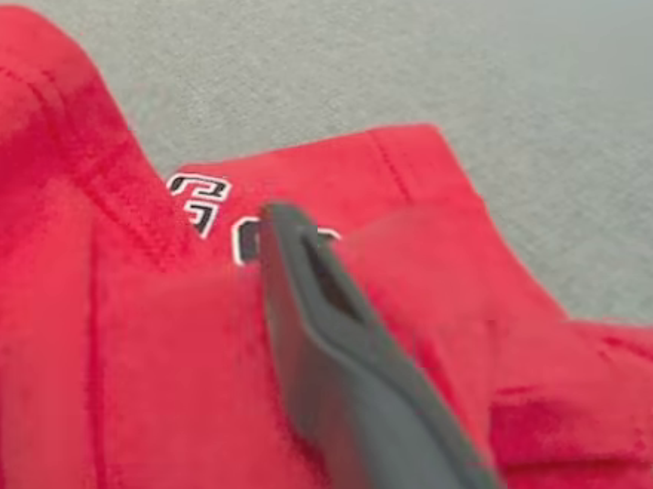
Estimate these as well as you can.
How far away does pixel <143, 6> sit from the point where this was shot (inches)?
Approximately 14.0in.
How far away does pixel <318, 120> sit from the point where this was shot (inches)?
Approximately 12.0in.
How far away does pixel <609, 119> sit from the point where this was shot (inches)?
Approximately 14.3in.
